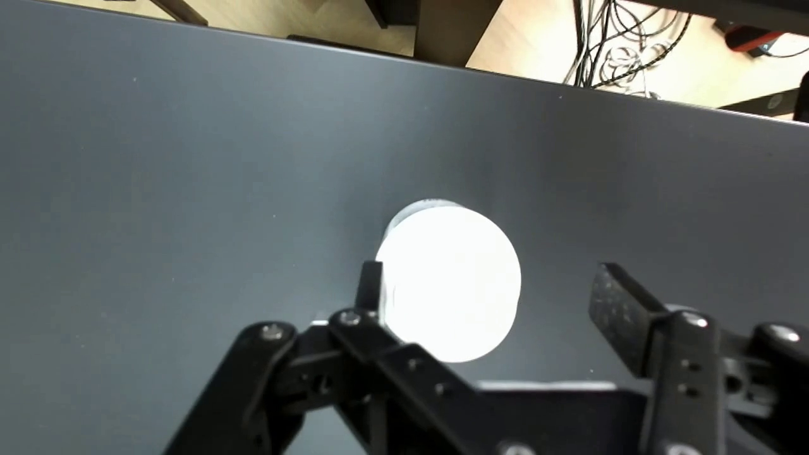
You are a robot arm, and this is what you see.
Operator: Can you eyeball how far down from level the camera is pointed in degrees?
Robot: 83 degrees
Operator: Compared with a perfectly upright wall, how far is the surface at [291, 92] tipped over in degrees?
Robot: 90 degrees
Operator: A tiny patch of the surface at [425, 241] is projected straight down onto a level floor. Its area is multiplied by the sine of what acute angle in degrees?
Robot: 77 degrees
